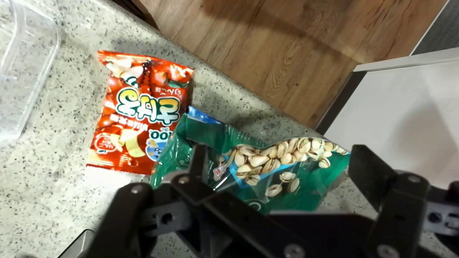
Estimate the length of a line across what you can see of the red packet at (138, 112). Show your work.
Actual size ≈ 13.6 cm
Endpoints: (130, 172), (146, 55)
Size in pixels = √((146 − 130)² + (172 − 55)²) = 118 px
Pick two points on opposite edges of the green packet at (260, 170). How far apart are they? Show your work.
Actual size ≈ 18.9 cm
Endpoints: (162, 152), (331, 183)
Size in pixels = √((331 − 162)² + (183 − 152)²) = 172 px
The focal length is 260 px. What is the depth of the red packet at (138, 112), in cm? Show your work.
Depth = focal length × actual size ÷ size in pixels = 260 × 13.6 ÷ 118 = 30.0 cm
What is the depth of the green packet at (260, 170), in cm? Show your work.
Depth = focal length × actual size ÷ size in pixels = 260 × 18.9 ÷ 172 = 28.6 cm
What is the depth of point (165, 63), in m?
0.294
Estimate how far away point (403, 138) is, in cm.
67.2
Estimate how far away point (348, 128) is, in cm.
97.4
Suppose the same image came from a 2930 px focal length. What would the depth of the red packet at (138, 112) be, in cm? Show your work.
Depth = focal length × actual size ÷ size in pixels = 2930 × 13.6 ÷ 118 = 337.7 cm
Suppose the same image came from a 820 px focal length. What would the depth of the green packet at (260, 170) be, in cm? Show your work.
Depth = focal length × actual size ÷ size in pixels = 820 × 18.9 ÷ 172 = 90.1 cm
